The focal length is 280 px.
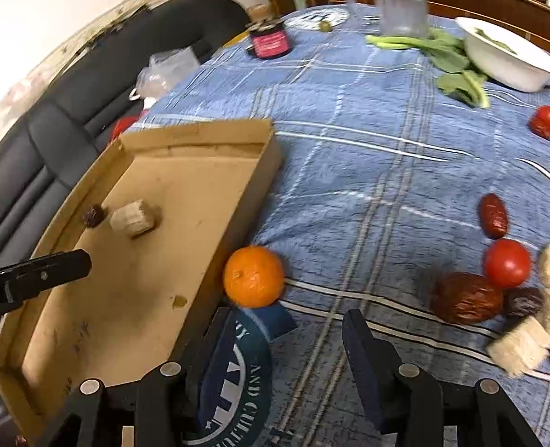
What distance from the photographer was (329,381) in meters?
0.129

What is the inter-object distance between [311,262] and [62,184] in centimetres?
104.8

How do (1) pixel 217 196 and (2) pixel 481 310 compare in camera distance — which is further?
(1) pixel 217 196

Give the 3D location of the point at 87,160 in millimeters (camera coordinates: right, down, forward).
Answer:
(-690, -240, 854)

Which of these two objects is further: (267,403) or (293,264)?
(293,264)

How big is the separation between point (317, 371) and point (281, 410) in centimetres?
3.0

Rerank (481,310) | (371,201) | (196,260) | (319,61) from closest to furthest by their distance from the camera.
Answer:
(481,310)
(371,201)
(196,260)
(319,61)

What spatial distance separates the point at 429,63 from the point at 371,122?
16.2cm

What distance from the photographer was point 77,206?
0.248m

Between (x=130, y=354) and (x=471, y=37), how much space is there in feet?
1.472

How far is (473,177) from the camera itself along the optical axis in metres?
0.158

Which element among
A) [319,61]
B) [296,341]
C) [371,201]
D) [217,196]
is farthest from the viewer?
[319,61]

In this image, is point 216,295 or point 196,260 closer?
point 216,295

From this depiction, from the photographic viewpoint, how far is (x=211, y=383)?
7.3cm

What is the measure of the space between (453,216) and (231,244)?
0.481ft

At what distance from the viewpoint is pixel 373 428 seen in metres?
0.108

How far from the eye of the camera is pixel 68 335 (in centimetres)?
18.0

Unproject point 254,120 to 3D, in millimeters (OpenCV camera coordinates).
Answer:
(-16, -82, 213)

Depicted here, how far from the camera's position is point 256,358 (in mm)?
148

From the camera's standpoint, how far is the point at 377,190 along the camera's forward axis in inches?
6.73

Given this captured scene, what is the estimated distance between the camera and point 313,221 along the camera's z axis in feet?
0.592

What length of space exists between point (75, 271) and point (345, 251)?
174 millimetres

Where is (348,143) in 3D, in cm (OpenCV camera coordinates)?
(6.2, -6.8, 22.6)
